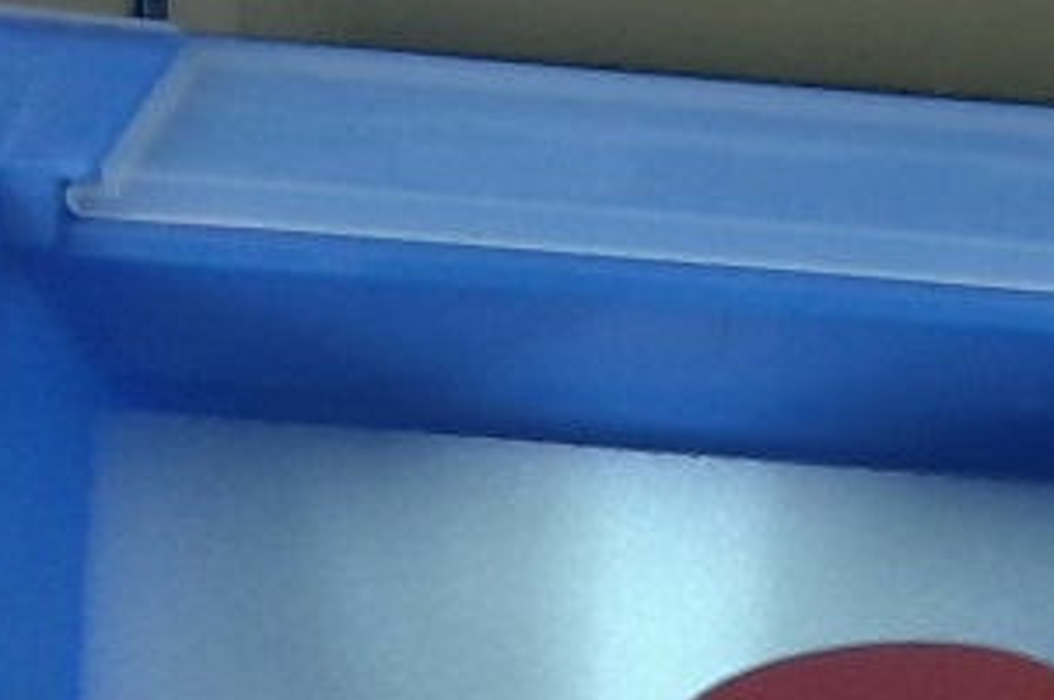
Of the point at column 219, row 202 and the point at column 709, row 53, the point at column 219, row 202 is higher.
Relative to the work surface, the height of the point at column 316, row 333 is 53 mm.
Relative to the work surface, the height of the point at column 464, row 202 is 66 mm.
